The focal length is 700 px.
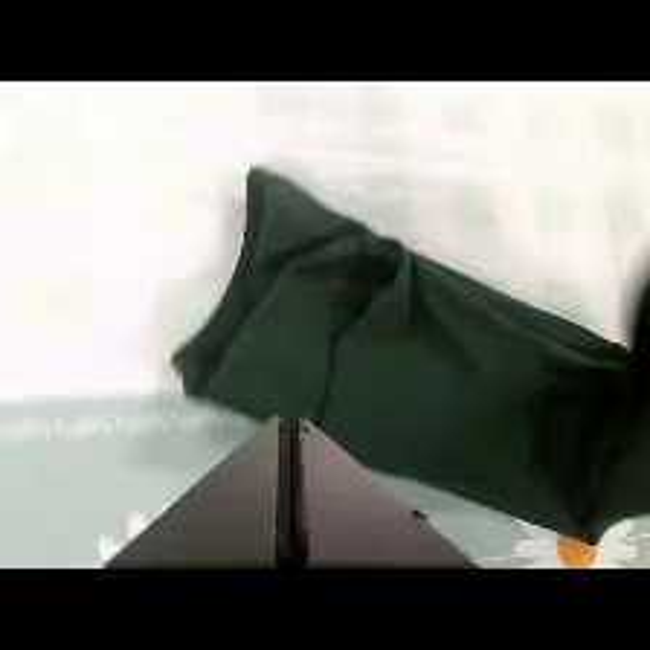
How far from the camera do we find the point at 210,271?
461 millimetres

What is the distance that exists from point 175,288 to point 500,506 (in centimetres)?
28.3

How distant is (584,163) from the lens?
599 mm

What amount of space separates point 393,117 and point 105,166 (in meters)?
0.221

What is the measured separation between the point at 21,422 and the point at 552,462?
368 millimetres

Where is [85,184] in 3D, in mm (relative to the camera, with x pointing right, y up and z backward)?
(-136, 95, -437)

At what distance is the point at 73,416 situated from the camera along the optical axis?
41.4 cm

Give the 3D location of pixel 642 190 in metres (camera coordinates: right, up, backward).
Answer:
(0.303, 0.131, -0.621)

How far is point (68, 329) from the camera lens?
0.421 m

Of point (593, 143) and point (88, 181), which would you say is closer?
point (88, 181)

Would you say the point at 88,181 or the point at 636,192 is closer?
the point at 88,181

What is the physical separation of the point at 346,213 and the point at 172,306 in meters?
0.146

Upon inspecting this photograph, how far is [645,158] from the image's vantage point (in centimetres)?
62.7

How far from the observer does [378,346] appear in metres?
0.492

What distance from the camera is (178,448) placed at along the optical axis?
433mm

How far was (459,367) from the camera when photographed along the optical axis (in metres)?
0.507

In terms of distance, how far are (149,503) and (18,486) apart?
7.5 cm

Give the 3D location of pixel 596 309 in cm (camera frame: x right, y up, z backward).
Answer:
(24.5, 2.3, -58.1)

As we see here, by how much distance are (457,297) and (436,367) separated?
0.053 metres

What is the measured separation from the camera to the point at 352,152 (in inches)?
20.20
